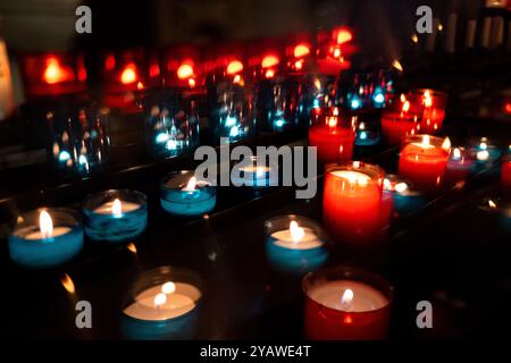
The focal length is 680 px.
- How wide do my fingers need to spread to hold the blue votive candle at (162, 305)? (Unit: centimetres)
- 4.8 centimetres
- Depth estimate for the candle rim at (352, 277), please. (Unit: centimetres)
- 45.6 centimetres
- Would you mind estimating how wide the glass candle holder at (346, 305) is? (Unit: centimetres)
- 5.5 centimetres
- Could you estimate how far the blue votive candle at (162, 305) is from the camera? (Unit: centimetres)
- 42.7 centimetres
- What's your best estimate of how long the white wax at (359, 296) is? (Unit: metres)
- 0.054 metres
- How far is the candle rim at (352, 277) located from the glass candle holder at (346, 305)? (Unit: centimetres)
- 2.3 centimetres
